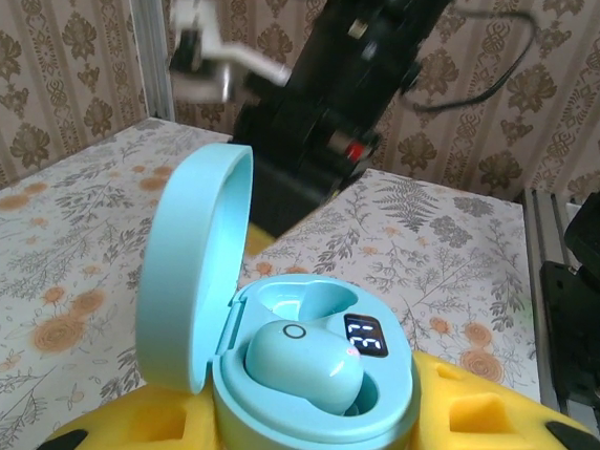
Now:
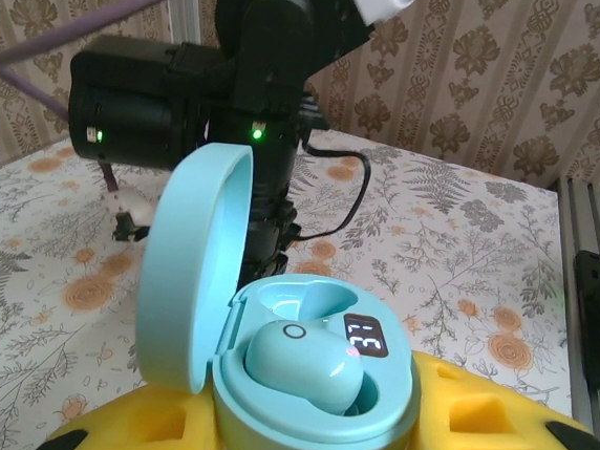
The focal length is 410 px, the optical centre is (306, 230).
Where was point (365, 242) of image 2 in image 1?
[337, 265]
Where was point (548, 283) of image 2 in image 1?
[516, 296]
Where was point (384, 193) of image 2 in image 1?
[355, 214]
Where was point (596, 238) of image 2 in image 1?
[560, 248]
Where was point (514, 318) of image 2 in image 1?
[485, 333]
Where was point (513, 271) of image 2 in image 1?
[482, 285]
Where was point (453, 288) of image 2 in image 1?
[425, 307]
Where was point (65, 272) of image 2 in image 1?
[34, 313]
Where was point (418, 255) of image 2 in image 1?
[389, 275]
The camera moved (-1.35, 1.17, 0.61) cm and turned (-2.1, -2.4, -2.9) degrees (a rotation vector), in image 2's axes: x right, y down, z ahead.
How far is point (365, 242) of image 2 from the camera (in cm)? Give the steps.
In image 1: (337, 265)
Lens distortion: small
With the camera's turn undone = (337, 265) rotated by (2.1, 2.4, 2.9) degrees = (353, 252)
Disparity in x = 353 - 365 = -12 px
Pixels from centre = 353 - 306 = 47 px
Depth = (focal length * move right - pixels from centre * move ahead) / disparity = (410 * (-1.35) - 47 * 0.61) / (-12) = (-553.5 - 28.67) / (-12) = -582.17 / (-12) = 48.5 cm
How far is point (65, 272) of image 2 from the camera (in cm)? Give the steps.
In image 1: (34, 313)
Lens distortion: small
With the camera's turn undone = (34, 313) rotated by (2.1, 2.4, 2.9) degrees = (56, 283)
Disparity in y = 283 - 272 = 11 px
Pixels from centre = 283 - 230 = 53 px
Depth = (focal length * move down - pixels from centre * move ahead) / disparity = (410 * 1.17 - 53 * 0.61) / 11 = (479.7 - 32.33) / 11 = 447.37 / 11 = 40.7 cm
